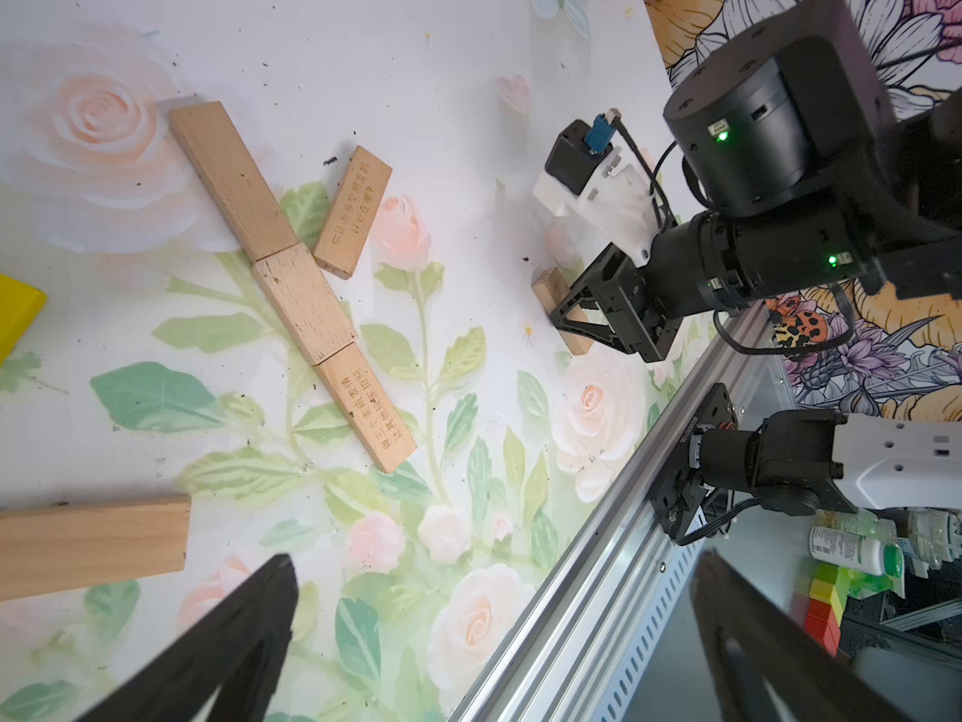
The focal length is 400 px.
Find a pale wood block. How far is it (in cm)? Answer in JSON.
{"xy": [205, 131], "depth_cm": 20.4}
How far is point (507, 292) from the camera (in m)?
0.332
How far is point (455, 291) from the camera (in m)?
0.303
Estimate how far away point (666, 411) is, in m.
0.463
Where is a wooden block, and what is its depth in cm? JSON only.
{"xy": [56, 543], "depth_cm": 16.3}
